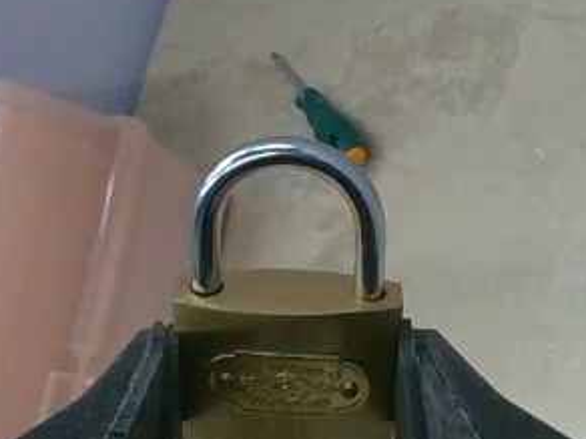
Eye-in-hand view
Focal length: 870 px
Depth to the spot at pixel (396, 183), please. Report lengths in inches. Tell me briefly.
In camera coordinates, the spot at pixel (396, 183) has a depth of 22.8 inches.
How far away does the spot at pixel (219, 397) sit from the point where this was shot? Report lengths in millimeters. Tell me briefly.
From the lens, the spot at pixel (219, 397) is about 139 millimeters away.
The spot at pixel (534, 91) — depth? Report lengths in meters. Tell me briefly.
The spot at pixel (534, 91) sits 0.531 meters from the camera.
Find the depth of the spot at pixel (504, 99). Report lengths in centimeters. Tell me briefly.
The distance between the lens and the spot at pixel (504, 99) is 54.5 centimeters.
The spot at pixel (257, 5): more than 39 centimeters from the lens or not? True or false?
true
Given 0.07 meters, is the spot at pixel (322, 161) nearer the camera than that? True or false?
false
